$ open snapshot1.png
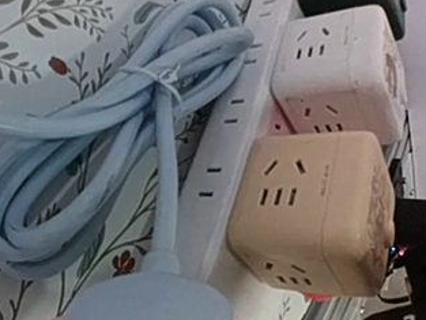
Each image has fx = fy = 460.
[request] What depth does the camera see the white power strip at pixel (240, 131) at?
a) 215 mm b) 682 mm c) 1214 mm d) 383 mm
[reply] a
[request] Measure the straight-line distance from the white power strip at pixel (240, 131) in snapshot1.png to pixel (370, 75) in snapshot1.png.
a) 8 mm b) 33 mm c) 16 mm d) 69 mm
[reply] d
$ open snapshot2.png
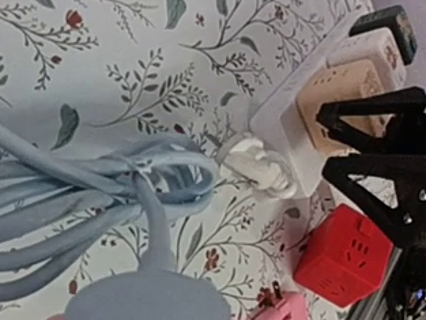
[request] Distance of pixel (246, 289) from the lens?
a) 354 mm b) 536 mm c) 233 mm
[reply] a
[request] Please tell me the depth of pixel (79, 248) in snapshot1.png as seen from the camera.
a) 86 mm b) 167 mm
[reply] b
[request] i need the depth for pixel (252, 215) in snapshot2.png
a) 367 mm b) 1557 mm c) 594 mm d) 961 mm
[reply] a
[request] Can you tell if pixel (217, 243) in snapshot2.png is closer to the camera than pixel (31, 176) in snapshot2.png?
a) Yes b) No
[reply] b
